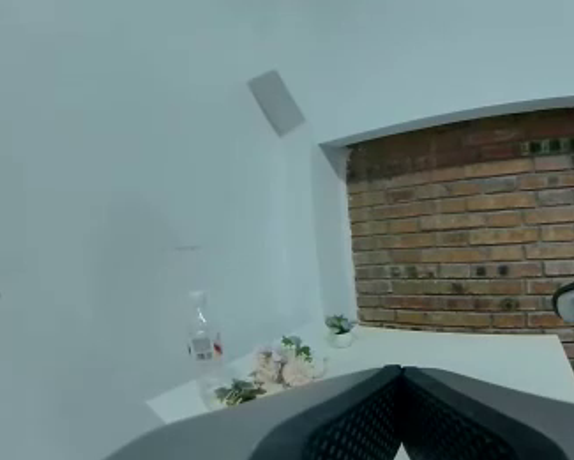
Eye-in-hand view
Which sits closer to the camera, the surface at 507,338 or the surface at 362,289, in this frame?
A) the surface at 362,289
B) the surface at 507,338
B
At what distance from the camera does the surface at 504,351 appear?
A) 33.6 in
B) 8.7 in
C) 17.1 in
C
Compared with the surface at 527,285, is the surface at 302,324 closer to the camera?
A) No
B) Yes
A
